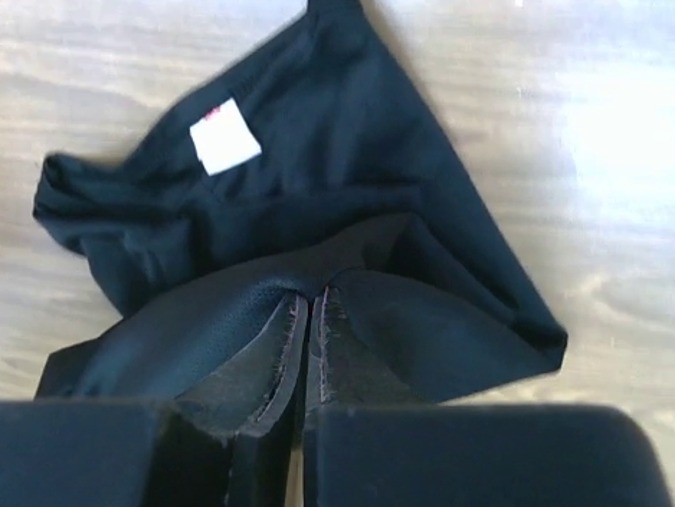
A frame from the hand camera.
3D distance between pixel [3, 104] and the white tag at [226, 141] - 122 millimetres
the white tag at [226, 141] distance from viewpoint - 262 millimetres
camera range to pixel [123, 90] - 261 millimetres
